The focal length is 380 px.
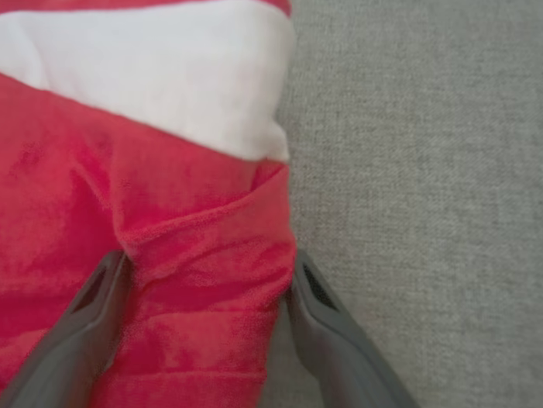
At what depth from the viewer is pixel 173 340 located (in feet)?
0.272

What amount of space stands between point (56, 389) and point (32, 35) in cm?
9.8

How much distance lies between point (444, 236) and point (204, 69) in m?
0.074

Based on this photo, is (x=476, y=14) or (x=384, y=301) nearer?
(x=384, y=301)

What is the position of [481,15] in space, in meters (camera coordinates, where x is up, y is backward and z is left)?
(0.064, -0.147, -0.071)

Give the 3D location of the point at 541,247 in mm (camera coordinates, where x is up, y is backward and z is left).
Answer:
(-11, -103, -67)

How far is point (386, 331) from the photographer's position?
9.6cm

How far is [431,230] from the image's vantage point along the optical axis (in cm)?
10.7

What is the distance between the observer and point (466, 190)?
0.367 ft

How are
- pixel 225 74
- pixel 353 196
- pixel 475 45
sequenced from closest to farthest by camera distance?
pixel 225 74 → pixel 353 196 → pixel 475 45

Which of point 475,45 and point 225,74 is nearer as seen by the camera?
point 225,74

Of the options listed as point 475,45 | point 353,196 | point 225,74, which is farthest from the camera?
point 475,45

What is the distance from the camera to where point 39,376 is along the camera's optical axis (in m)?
0.061

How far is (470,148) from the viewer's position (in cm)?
11.9

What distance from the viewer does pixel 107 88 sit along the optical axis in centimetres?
9.6

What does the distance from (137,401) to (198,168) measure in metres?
0.054

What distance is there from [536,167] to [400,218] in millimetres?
39

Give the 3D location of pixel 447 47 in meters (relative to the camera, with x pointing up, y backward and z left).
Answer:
(0.051, -0.140, -0.057)

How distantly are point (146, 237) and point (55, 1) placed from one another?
7.6 cm

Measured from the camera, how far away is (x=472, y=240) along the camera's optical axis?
10.5cm

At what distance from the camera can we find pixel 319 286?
0.305ft
